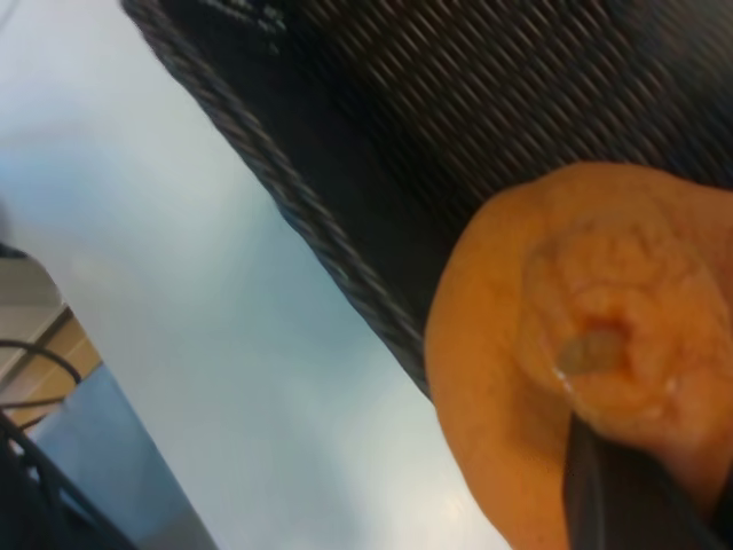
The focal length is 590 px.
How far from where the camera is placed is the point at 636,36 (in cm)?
27.0

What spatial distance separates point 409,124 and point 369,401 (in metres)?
0.157

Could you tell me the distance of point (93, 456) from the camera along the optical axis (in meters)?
0.573

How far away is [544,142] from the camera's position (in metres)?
0.291

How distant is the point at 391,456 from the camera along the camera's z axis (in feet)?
1.093

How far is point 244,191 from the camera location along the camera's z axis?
37.1 cm

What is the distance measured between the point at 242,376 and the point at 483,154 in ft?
0.652

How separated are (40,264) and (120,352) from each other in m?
0.092

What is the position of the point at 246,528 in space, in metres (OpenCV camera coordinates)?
(-0.074, 0.160, 0.357)

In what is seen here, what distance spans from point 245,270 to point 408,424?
13.8 cm

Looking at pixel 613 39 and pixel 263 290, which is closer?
pixel 613 39

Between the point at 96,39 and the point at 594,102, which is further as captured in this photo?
the point at 96,39

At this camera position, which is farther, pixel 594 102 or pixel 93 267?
pixel 93 267

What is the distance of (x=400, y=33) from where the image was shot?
1.020ft

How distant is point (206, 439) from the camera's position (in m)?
0.372

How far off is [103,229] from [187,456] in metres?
0.163

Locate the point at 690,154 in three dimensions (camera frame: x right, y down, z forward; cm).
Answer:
(14.7, -5.0, 27.3)

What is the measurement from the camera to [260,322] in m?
0.366

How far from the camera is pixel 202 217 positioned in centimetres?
38.2

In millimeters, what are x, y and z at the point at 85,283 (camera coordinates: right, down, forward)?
(-196, 14, 408)
